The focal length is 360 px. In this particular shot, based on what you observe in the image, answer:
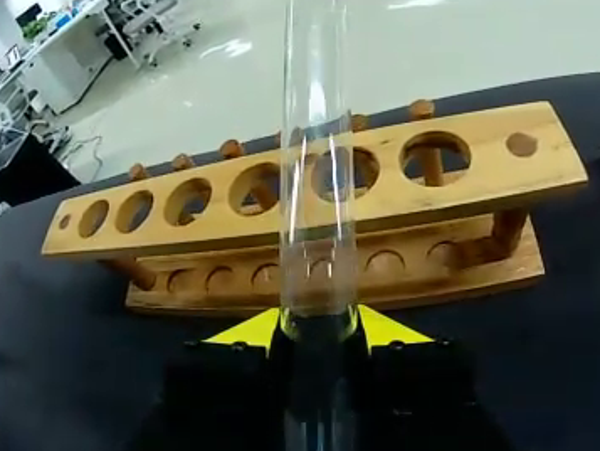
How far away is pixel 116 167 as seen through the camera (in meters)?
1.892

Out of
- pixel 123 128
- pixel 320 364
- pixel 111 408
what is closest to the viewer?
pixel 320 364

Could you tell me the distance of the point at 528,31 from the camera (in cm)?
141.9

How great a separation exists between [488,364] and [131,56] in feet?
10.905

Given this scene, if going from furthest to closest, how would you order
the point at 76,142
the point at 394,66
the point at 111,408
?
1. the point at 76,142
2. the point at 394,66
3. the point at 111,408

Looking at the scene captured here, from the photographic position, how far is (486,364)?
0.436 ft

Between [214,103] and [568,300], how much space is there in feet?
6.524

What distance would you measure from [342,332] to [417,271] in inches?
3.01

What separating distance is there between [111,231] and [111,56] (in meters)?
4.143

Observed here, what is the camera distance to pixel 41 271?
11.25 inches

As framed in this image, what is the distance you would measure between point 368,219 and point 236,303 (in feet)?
0.362

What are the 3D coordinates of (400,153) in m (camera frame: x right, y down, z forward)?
(0.031, -0.022, 0.105)

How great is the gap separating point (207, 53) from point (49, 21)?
7.954 ft

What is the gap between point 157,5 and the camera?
2.373 metres

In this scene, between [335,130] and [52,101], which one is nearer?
[335,130]

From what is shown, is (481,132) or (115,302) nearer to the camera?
(481,132)

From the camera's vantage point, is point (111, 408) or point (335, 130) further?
point (111, 408)

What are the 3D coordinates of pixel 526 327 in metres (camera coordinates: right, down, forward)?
(0.101, 0.050, 0.133)

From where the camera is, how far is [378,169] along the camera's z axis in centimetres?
10.5

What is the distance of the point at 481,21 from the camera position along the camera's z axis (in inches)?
62.06

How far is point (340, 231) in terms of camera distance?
0.094 m

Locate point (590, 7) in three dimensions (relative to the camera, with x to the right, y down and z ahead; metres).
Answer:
(1.826, -1.319, 1.343)

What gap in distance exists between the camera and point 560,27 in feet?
4.436
